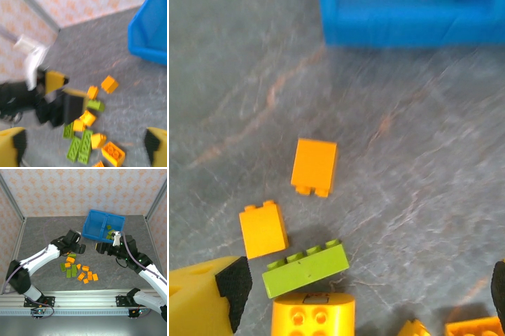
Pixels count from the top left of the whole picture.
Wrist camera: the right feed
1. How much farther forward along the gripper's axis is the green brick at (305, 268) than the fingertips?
~8.4 centimetres
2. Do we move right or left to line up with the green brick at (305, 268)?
left
